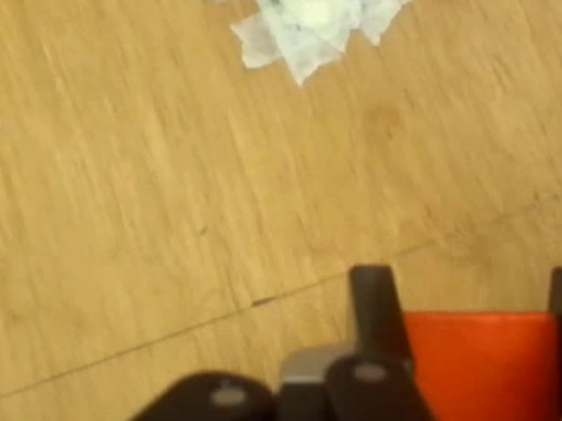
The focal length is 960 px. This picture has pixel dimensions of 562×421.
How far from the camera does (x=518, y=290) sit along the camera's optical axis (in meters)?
0.227

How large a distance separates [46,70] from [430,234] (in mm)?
103

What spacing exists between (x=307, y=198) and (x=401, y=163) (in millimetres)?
24

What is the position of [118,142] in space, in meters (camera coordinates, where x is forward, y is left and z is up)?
(0.237, 0.040, 0.017)

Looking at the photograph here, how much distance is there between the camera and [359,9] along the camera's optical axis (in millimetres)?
236

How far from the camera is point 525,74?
23.2 centimetres

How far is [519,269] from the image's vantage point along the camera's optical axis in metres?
0.228

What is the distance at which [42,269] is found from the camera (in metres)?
0.235

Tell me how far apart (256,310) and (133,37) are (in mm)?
74

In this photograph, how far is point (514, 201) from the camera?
0.229 m

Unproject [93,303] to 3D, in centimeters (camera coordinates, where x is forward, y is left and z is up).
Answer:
(23.3, 4.5, -2.3)

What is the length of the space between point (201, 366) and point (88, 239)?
41mm

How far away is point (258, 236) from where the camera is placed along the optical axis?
23.3 centimetres

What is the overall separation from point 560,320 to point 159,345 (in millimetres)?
104

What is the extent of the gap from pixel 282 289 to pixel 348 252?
1.8cm

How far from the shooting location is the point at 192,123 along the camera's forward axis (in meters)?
0.236

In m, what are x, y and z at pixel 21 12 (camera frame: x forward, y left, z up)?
(0.242, 0.065, 0.049)

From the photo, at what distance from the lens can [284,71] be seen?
0.236m
